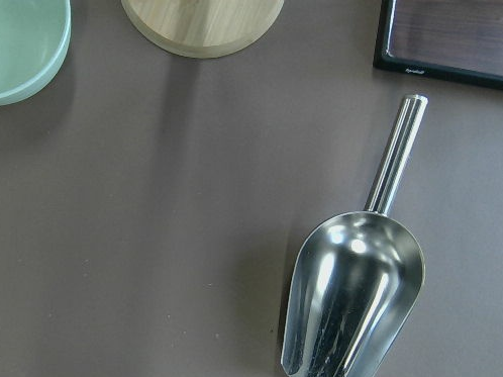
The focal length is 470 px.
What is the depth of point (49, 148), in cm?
40.1
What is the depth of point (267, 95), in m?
0.406
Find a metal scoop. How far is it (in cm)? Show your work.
Pixel: (359, 277)
Endpoints: (325, 221), (423, 270)
Size in pixels = √((423 - 325)² + (270 - 221)²) = 110 px
Real size ≈ 8.2 cm
Depth = focal length · real size / size in pixels = 470 · 8.2 / 110 = 35.0 cm
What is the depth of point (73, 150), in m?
0.401
